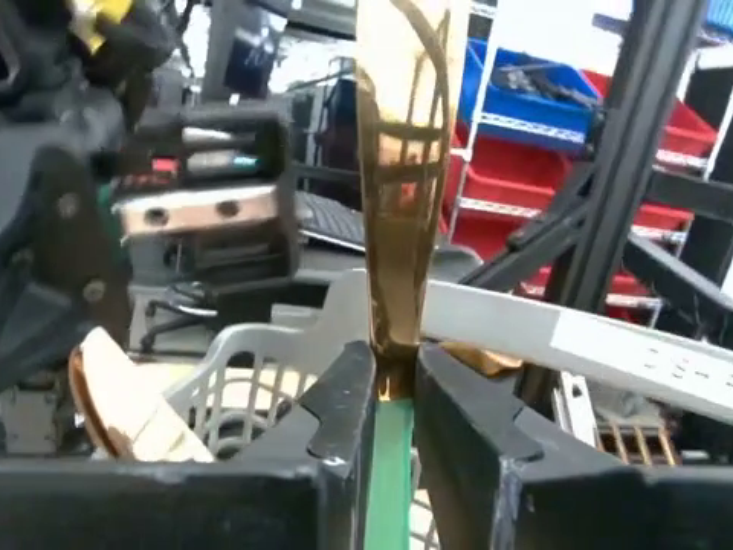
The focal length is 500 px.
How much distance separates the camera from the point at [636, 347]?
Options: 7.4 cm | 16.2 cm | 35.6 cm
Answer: 16.2 cm
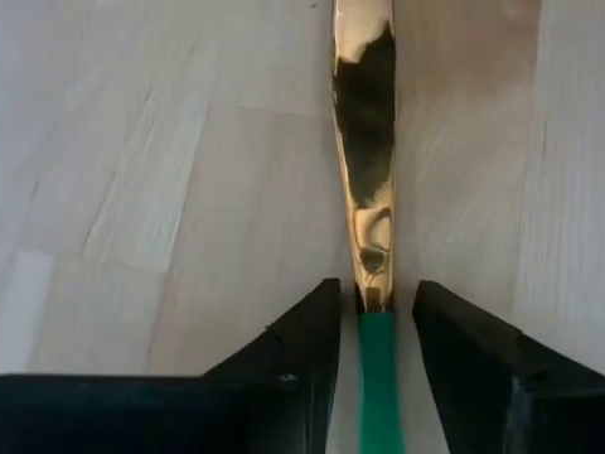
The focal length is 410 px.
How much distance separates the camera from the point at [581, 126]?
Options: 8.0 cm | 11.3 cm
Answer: 11.3 cm
